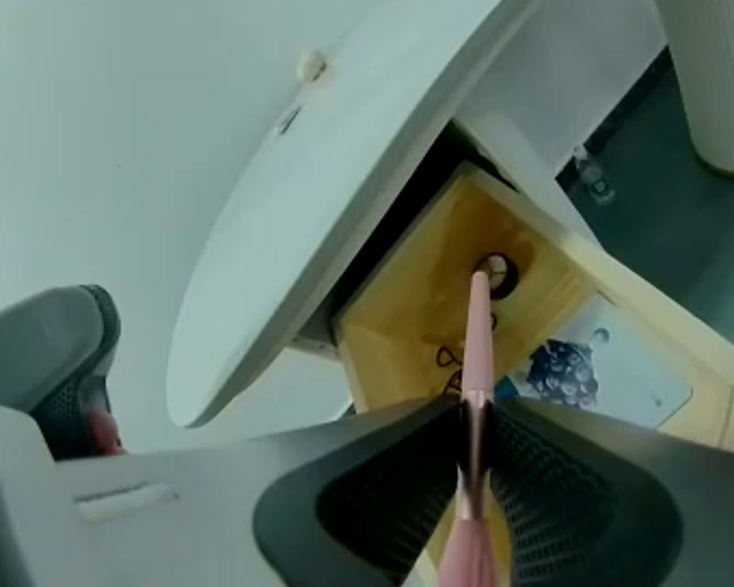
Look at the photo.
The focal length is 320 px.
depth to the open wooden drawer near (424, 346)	0.38 metres
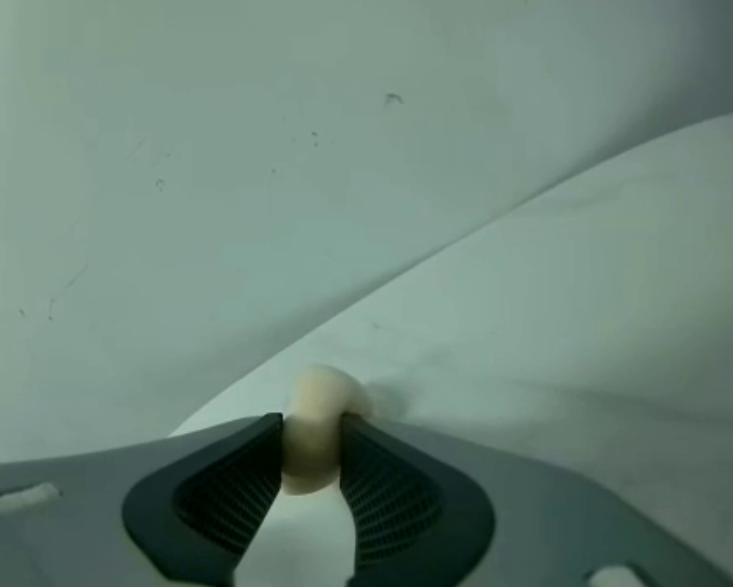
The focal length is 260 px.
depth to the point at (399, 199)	0.20 metres
